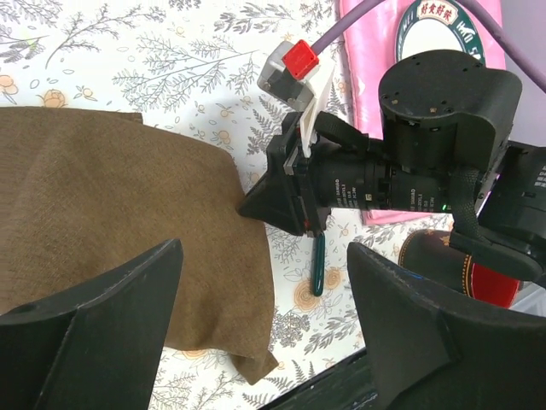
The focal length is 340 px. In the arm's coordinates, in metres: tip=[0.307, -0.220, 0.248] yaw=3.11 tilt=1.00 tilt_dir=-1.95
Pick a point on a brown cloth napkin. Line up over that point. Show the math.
Brown cloth napkin: pixel (99, 185)
Where the gripper would land: (167, 232)
Offset right in the picture ≈ -0.065 m
Offset up in the picture ≈ 0.042 m
Picture right, in the arm's axes = (cos(yaw), sin(yaw)) = (cos(3.11), sin(3.11)) = (-1.000, 0.032)
Picture up, in the arm's axes = (-sin(yaw), cos(yaw)) = (-0.032, -1.000)
Move = offset right × picture right + offset up × picture up = -0.065 × (-1.000, 0.032) + 0.042 × (-0.032, -1.000) = (0.064, -0.044) m
Goal = tip + move = (0.307, -0.220) + (0.064, -0.044) = (0.371, -0.264) m
Length of the move = √(0.064² + (-0.044)²) = 0.078 m
Already lined up (within 0.02 m)? 0.078 ≥ 0.02, so no
